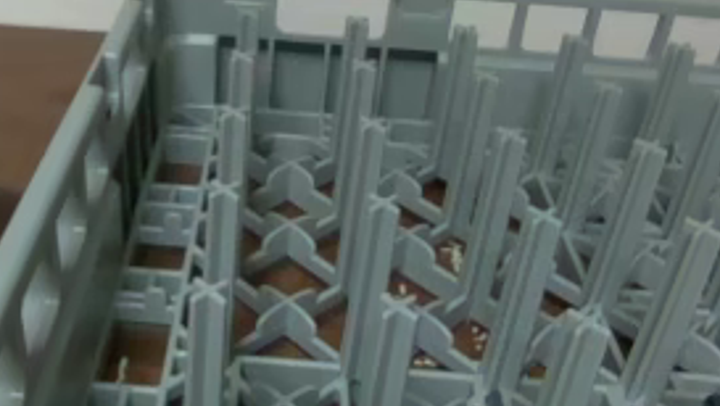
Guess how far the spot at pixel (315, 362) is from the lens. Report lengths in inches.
The spot at pixel (315, 362) sits about 12.5 inches away.
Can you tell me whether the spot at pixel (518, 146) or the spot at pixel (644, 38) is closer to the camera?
The closer one is the spot at pixel (518, 146).
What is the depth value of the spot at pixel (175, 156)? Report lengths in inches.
Estimated at 17.4 inches.
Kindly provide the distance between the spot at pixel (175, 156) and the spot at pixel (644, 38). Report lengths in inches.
About 10.8 inches, straight-line.
